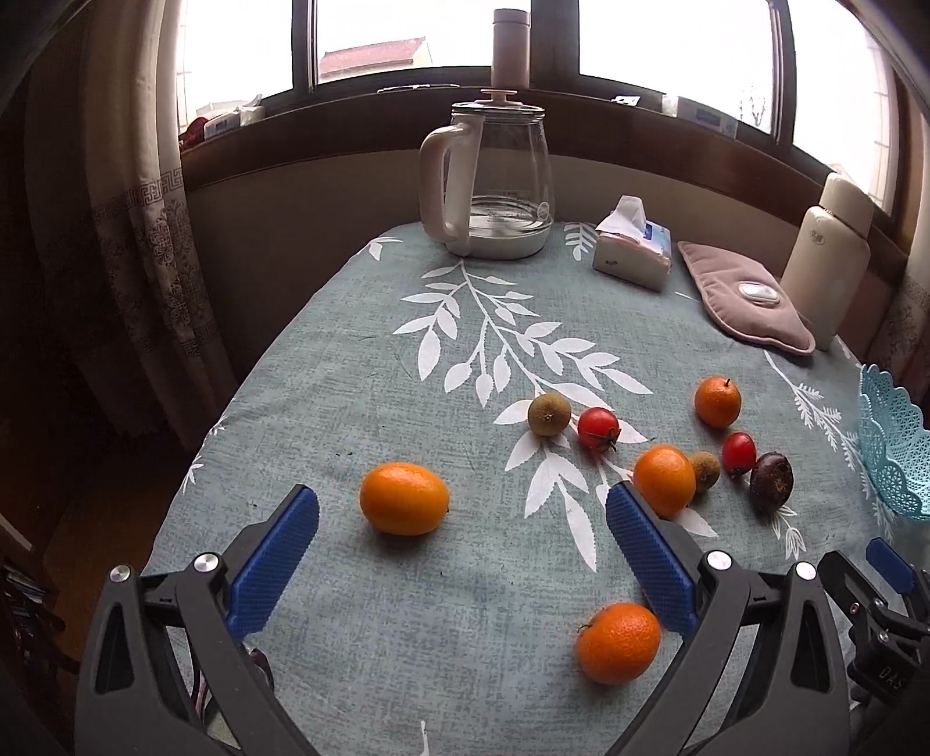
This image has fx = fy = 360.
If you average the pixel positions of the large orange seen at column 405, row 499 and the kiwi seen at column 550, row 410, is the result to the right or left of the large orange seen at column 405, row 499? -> right
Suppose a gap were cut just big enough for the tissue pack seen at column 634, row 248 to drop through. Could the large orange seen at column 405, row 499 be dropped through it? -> yes
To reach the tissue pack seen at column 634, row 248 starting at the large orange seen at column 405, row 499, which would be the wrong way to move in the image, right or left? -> left
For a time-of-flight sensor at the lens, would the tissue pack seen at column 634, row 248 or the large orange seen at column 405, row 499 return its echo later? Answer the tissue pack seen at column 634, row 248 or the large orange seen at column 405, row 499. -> the tissue pack
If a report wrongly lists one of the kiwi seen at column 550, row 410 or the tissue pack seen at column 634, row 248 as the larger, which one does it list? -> the kiwi
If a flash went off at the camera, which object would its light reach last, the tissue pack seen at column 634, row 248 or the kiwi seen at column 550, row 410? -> the tissue pack
